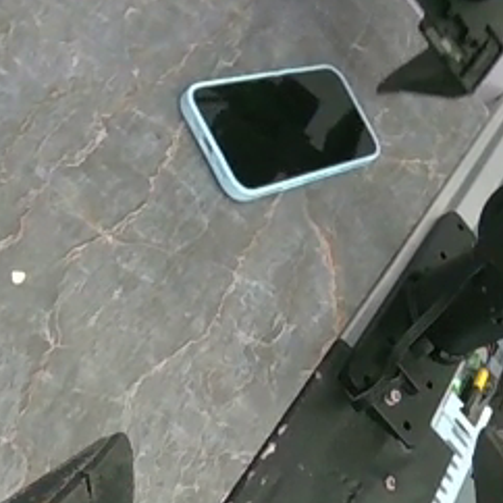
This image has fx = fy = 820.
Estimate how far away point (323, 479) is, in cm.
46.2
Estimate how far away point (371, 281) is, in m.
0.55
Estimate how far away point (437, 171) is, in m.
0.64
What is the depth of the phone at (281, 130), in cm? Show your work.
Physical size ≈ 8.0 cm
Opposite edges: (264, 72), (297, 186)
Size in the image = √((297 - 264)² + (186 - 72)²) = 119 px
Depth = focal length · physical size / size in the image = 820 · 8.0 / 119 = 55.1 cm
